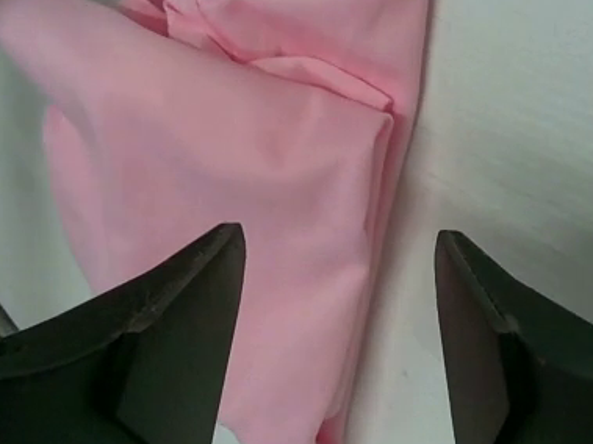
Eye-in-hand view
the pink cloth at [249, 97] L/R of the gripper:
left
the pink cloth depth along approach from fingertips:
87 mm
